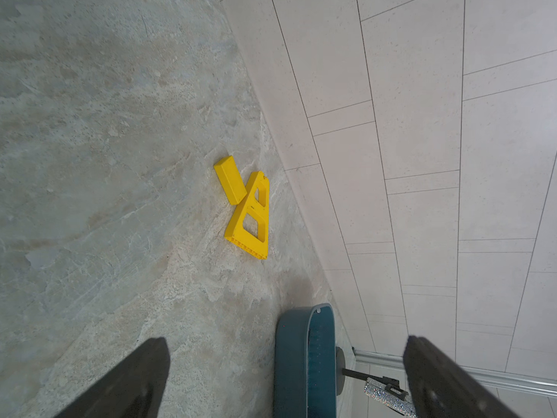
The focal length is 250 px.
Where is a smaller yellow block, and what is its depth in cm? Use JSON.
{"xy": [228, 174], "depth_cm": 34.8}
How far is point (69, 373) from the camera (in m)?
0.184
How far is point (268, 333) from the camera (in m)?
0.426
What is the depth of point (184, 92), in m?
0.310
